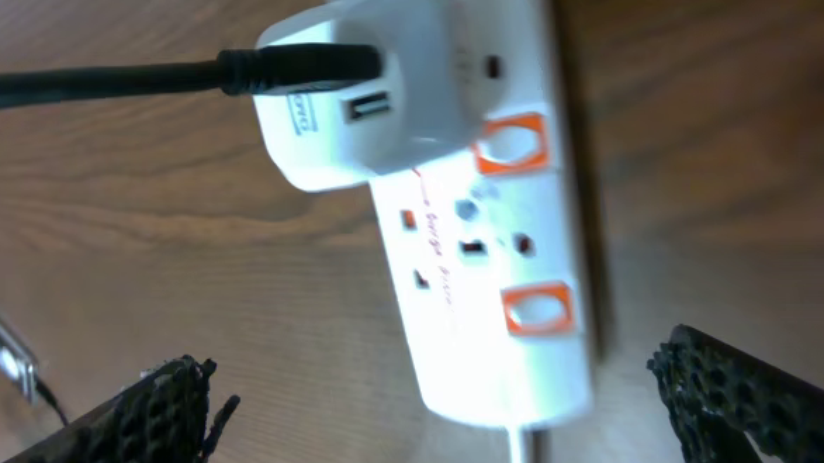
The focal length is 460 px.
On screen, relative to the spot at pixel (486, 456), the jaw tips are higher.
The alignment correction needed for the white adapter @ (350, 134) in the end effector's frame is 1.7 cm to the left and 4.1 cm up.
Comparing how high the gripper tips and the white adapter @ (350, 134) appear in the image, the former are lower.
